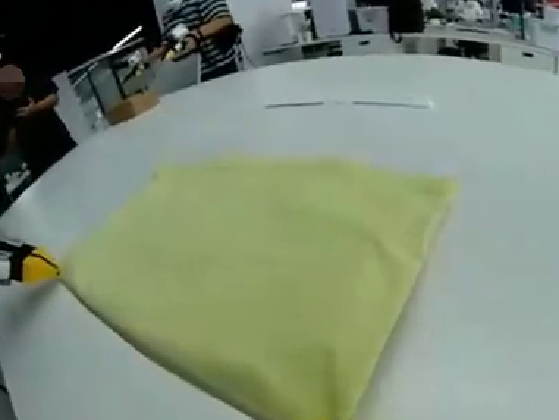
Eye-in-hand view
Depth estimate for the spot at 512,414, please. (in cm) 7.4 centimetres
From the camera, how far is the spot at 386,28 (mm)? 1985 millimetres
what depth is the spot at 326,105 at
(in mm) 484 millimetres
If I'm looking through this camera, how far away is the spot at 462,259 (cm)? 15.8 centimetres
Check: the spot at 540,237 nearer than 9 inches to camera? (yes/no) yes
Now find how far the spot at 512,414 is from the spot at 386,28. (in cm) 251.3 centimetres
